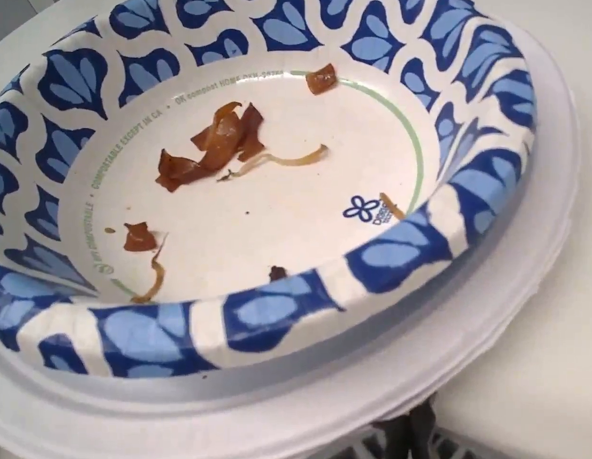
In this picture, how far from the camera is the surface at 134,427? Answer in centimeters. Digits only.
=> 11
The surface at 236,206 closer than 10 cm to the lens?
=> No
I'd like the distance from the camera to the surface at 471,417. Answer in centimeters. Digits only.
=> 12
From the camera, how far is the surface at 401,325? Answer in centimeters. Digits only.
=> 12
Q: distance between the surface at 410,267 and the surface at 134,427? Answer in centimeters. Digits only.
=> 8
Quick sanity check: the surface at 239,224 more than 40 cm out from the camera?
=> No
